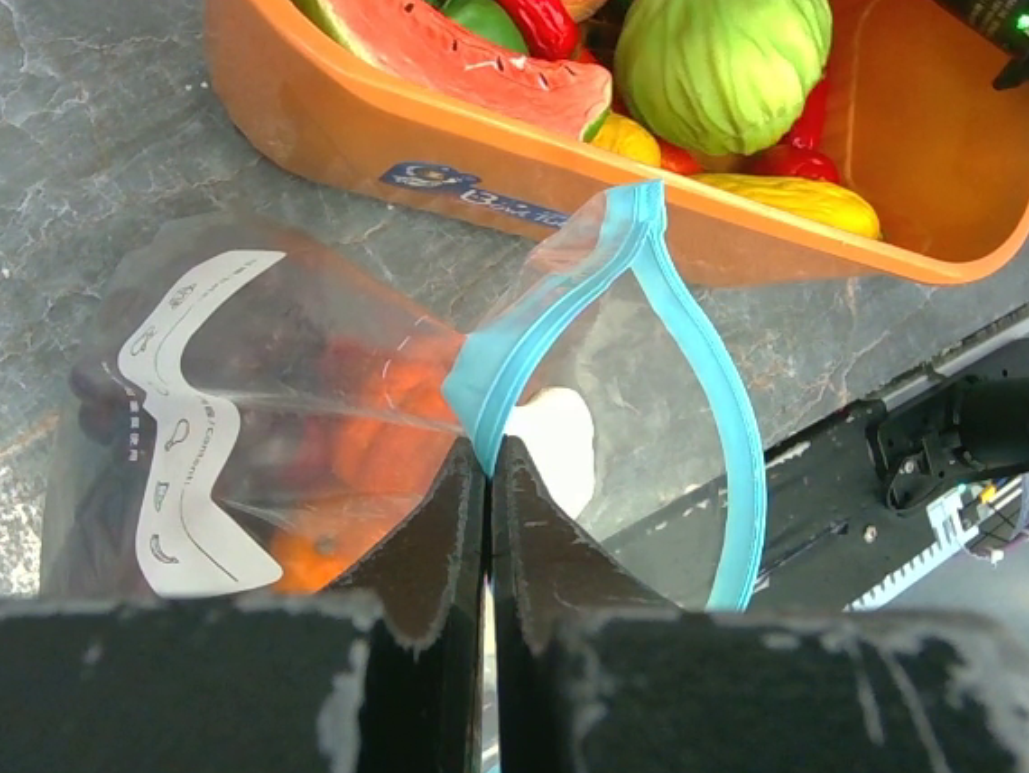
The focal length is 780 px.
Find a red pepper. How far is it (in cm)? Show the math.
Pixel: (793, 158)
Edges: (754, 157), (835, 166)
Apparent size = sqrt((835 - 754)^2 + (166 - 157)^2) = 81 px
Real size ≈ 4.3 cm
Depth = focal length * real size / apparent size = 780 * 4.3 / 81 = 41.4 cm
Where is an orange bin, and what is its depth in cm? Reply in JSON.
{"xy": [936, 139], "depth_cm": 40.9}
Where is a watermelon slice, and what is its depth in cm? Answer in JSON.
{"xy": [356, 4], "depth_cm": 27.4}
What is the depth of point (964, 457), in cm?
54.9
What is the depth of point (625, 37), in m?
0.368
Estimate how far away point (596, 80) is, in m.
0.345
